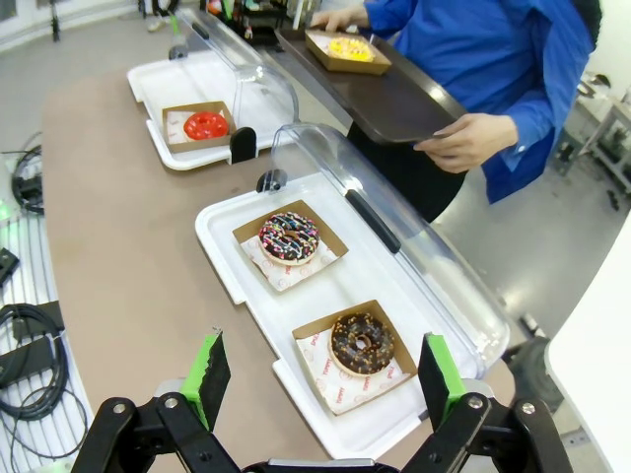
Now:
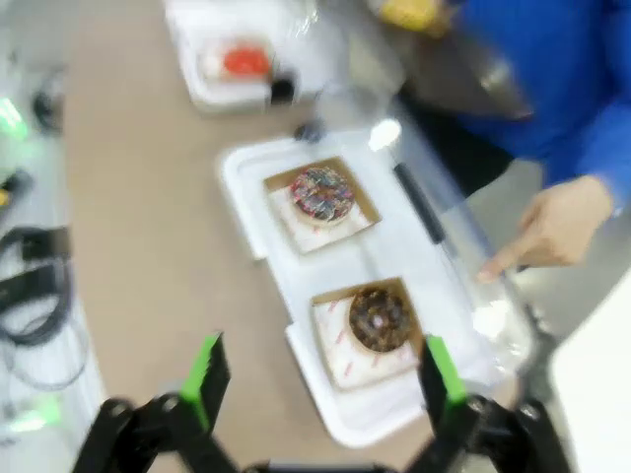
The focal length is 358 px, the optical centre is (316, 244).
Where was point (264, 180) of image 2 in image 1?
[234, 231]
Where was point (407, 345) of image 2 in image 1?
[394, 362]
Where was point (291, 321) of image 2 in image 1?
[277, 357]
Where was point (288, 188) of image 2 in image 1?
[257, 235]
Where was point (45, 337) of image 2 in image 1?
[45, 409]
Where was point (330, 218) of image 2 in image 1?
[299, 257]
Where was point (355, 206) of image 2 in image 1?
[321, 242]
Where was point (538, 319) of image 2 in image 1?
[536, 329]
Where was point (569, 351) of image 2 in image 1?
[562, 342]
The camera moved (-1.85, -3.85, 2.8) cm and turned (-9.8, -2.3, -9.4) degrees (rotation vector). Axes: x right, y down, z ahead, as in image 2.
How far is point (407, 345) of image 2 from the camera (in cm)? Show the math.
Match in image 1: (394, 362)
Lens distortion: too large to triangulate
Depth by eye ≈ 47.9 cm
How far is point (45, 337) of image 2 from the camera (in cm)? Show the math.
Match in image 1: (45, 409)
Lens distortion: too large to triangulate
Depth by eye ≈ 48.2 cm
